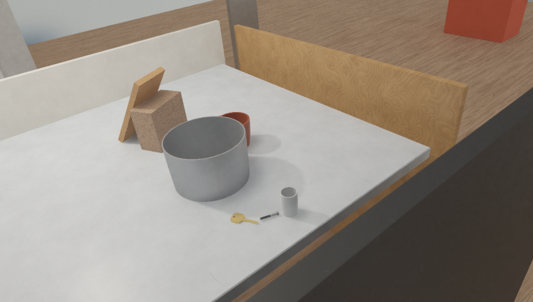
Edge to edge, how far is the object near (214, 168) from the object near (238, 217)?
~5.7 centimeters
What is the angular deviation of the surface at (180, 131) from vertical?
~1 degree
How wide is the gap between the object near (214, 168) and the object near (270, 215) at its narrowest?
~9.9 centimeters
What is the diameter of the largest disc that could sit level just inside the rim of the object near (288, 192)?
~3.0 centimeters
